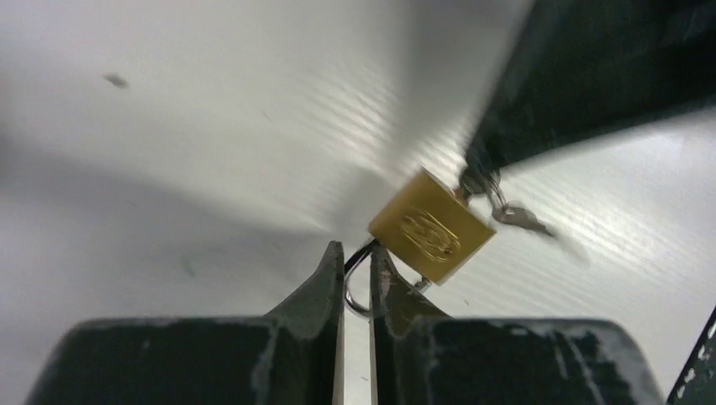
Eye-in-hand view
The depth of the small brass padlock is 12.8 centimeters.
The width of the small brass padlock is 3.4 centimeters.
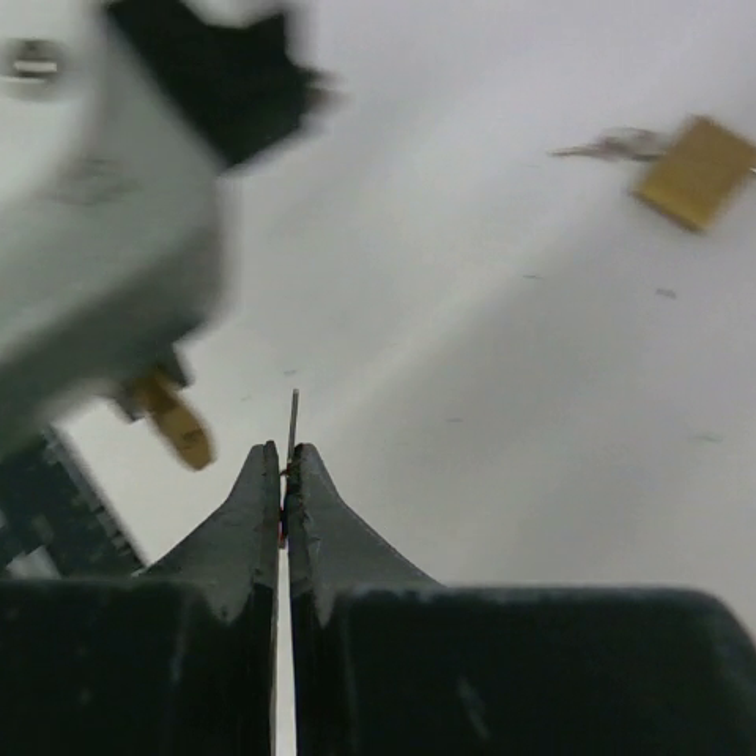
The depth of the small brass padlock at [687, 188] is 41.8 centimeters.
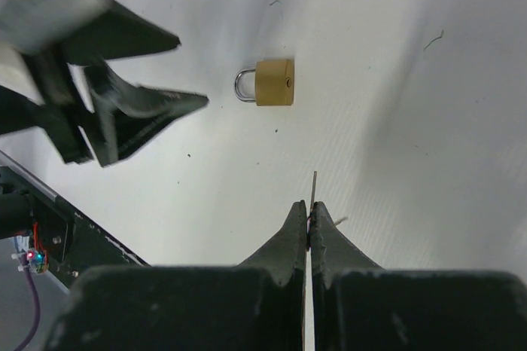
The depth of the brass padlock is 26.1 centimeters.
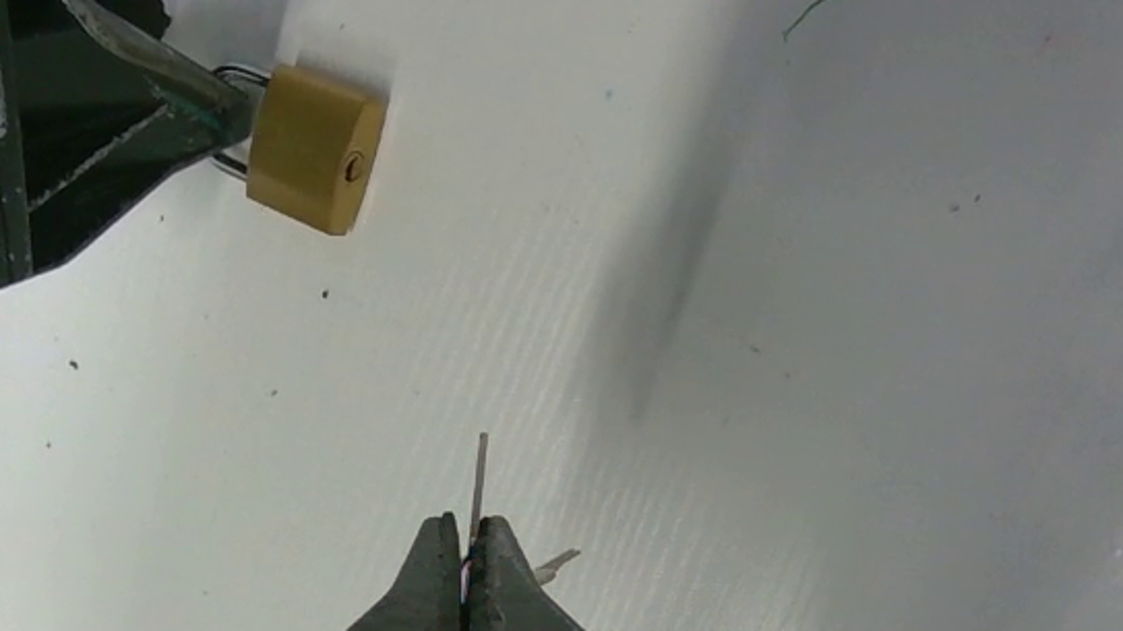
The depth of the brass padlock is 22.3 centimeters.
